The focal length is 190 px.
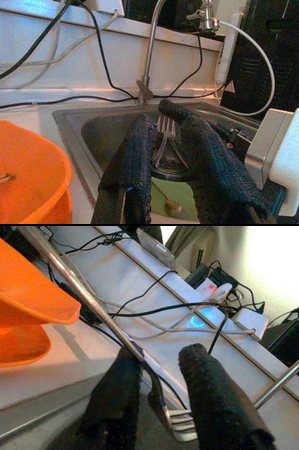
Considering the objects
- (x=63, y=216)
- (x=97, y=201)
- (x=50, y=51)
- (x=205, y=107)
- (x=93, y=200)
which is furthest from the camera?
(x=205, y=107)

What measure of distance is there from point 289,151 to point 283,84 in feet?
1.85

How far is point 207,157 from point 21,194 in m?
0.20

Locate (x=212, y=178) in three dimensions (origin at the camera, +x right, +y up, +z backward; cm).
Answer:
(2.1, -2.2, -6.2)

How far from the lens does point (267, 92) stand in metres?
0.57

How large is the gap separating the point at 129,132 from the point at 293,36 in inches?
24.88

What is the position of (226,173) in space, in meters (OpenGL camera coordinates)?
(0.025, -0.020, -0.061)

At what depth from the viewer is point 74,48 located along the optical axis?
1.566 feet

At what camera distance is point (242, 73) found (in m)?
0.64

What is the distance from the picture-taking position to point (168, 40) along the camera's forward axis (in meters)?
0.61

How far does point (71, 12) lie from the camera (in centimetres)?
42.7

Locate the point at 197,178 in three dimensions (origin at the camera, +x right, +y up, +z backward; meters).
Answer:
(0.018, -0.025, -0.070)

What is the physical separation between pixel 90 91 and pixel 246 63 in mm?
510

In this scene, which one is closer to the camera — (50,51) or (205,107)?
(50,51)

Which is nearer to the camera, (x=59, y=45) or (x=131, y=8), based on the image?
(x=59, y=45)

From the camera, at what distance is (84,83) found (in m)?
0.53

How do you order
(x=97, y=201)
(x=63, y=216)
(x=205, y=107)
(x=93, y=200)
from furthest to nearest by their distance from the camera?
(x=205, y=107)
(x=93, y=200)
(x=63, y=216)
(x=97, y=201)

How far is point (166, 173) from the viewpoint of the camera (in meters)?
0.08

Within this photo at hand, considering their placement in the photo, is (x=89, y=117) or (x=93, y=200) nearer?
(x=93, y=200)

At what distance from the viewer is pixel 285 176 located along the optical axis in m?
0.09

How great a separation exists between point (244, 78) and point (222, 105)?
5.15 inches

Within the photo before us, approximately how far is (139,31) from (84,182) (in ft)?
1.45

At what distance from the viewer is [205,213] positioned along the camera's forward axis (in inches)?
2.55
